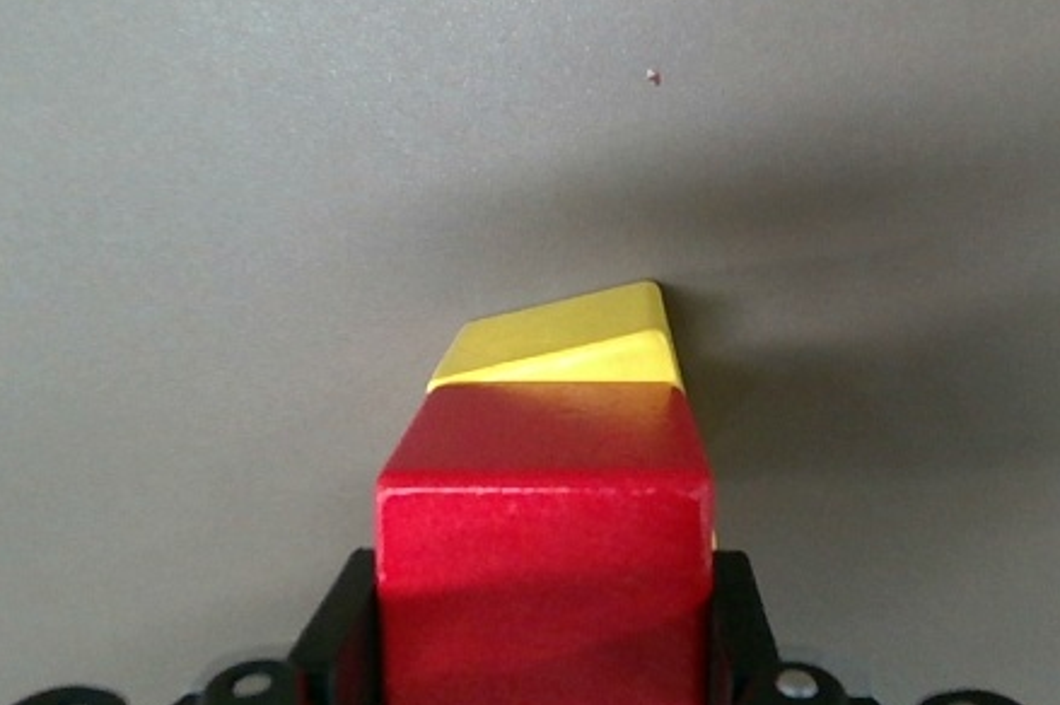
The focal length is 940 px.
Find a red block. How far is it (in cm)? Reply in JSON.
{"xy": [542, 503], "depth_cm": 13.8}
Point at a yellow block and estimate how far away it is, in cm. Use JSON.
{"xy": [607, 334], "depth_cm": 19.3}
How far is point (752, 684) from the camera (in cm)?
11.5
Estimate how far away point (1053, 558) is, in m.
0.24
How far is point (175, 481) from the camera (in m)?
0.24
